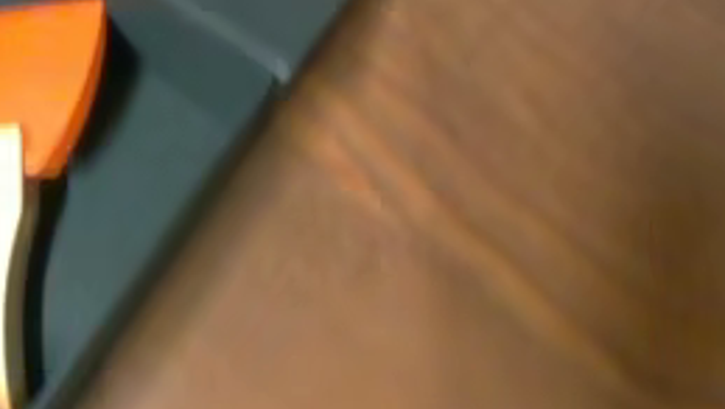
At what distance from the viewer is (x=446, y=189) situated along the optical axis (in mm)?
420

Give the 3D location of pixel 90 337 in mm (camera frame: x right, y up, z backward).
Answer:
(-93, -45, -307)

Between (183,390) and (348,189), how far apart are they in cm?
11.3

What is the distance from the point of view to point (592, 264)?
16.94 inches

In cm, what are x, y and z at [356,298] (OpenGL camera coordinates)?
(-0.3, -4.0, -40.1)

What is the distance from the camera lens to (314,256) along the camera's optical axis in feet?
1.31

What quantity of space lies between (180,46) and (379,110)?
0.347 ft

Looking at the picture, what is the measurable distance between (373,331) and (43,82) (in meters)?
0.17

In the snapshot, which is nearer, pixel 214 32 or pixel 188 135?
pixel 214 32

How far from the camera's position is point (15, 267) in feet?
1.12

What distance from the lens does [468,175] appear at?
424 mm

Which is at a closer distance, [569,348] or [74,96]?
[74,96]

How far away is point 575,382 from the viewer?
0.42 m

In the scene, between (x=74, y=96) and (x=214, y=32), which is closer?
(x=214, y=32)

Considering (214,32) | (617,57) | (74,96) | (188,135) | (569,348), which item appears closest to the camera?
(214,32)

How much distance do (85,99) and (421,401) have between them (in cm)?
19.0

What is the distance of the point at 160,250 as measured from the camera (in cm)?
34.3

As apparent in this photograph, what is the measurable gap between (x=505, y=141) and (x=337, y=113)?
0.08 meters

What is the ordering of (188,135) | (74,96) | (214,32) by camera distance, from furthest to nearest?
(188,135) → (74,96) → (214,32)

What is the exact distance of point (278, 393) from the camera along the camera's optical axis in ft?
1.26

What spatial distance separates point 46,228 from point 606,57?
10.87 inches

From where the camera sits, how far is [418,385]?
40.0 centimetres

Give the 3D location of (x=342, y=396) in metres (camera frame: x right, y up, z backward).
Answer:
(-0.009, -0.081, -0.392)
